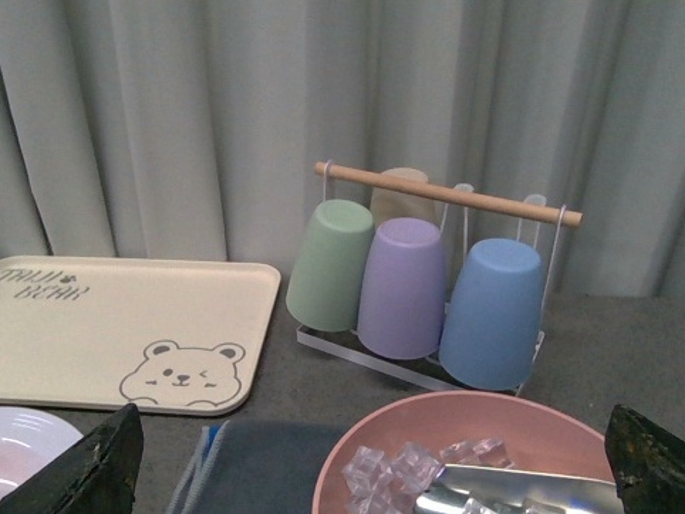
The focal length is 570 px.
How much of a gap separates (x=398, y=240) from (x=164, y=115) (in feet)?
1.050

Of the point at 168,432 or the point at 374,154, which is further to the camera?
the point at 374,154

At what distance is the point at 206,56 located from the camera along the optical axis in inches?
23.86

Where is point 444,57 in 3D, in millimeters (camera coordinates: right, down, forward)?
(103, -203, 595)

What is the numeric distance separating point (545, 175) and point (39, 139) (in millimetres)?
569

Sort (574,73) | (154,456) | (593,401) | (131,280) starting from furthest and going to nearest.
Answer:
(131,280) → (574,73) → (593,401) → (154,456)

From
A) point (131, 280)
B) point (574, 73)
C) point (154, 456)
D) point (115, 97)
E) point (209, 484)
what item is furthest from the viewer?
point (131, 280)

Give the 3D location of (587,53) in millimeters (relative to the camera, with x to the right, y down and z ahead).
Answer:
(245, -203, 588)

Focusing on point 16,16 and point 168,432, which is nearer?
point 168,432

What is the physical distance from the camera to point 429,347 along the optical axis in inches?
19.32

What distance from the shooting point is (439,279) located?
0.469 meters

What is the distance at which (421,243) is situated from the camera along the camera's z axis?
17.82 inches

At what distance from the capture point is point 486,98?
2.146 ft

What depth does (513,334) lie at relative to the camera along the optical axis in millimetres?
436

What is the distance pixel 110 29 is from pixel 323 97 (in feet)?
0.776

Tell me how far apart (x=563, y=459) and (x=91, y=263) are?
1.971ft

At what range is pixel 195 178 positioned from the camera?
66.1 cm

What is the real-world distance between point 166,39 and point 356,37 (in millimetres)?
193

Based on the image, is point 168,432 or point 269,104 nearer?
point 168,432

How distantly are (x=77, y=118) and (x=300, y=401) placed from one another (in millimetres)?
411

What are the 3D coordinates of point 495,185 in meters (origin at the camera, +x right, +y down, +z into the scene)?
(0.182, -0.085, 0.694)

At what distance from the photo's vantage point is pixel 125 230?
720 millimetres

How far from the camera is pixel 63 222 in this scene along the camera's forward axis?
0.691m
